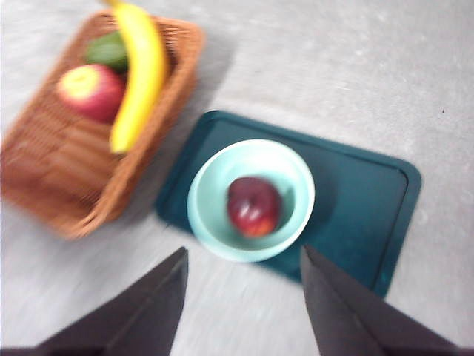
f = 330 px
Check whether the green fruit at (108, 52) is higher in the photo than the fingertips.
yes
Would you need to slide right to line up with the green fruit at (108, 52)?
no
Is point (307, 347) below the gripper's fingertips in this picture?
yes
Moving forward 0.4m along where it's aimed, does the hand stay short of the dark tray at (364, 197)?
no
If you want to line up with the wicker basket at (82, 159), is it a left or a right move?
left
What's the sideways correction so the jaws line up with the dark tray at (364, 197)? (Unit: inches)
5.0in to the right
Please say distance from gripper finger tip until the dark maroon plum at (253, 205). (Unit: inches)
7.7in
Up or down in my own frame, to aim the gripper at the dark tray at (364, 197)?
down
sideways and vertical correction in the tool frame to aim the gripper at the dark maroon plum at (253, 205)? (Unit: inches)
0.4in to the right / 2.7in down
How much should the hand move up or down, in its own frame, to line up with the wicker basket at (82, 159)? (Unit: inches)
2.7in down
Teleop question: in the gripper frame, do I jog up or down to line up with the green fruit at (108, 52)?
up
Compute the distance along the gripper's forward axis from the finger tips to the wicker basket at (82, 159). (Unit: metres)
0.322m
